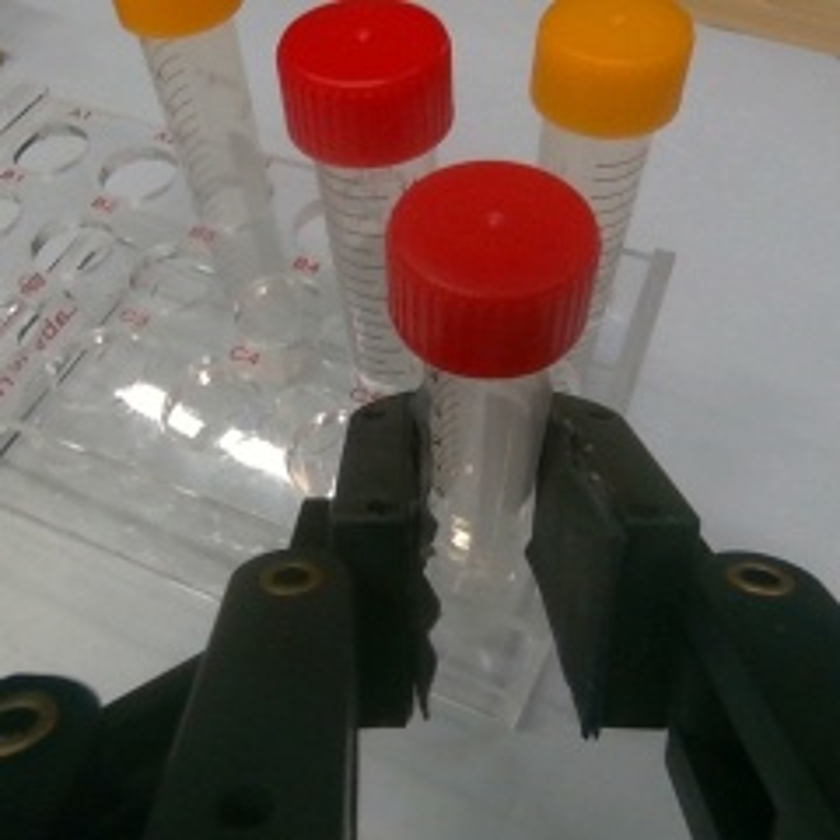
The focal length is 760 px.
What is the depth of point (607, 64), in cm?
9.7
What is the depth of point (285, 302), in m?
0.144
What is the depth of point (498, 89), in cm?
29.5
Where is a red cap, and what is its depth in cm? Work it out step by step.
Pixel: (491, 236)
Edge pixels: (493, 162), (493, 376)
Size in pixels = 376 - 162 = 214 px
Actual size ≈ 1.8 cm
Depth = focal length × actual size / size in pixels = 760 × 1.8 / 214 = 6.4 cm
